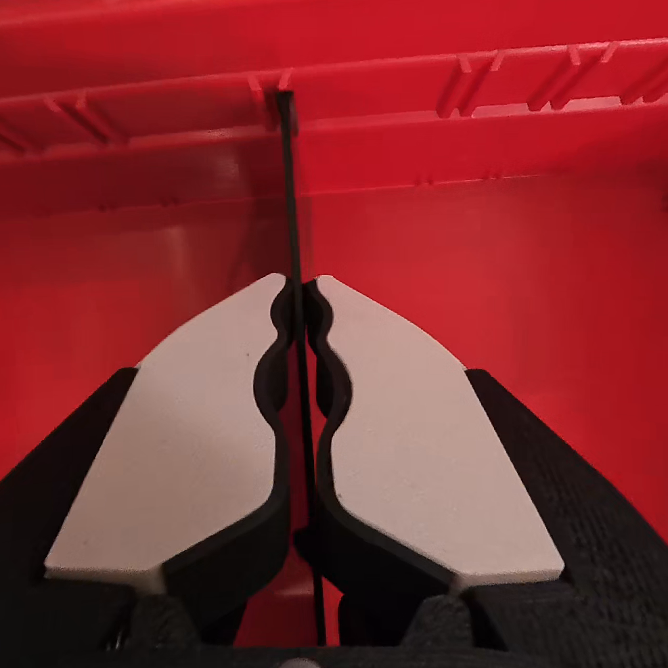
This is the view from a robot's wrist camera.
point (122, 143) depth estimate: 14.3 cm.
closer: point (382, 522) or point (313, 54): Point (382, 522).
depth to point (153, 323): 19.5 cm.
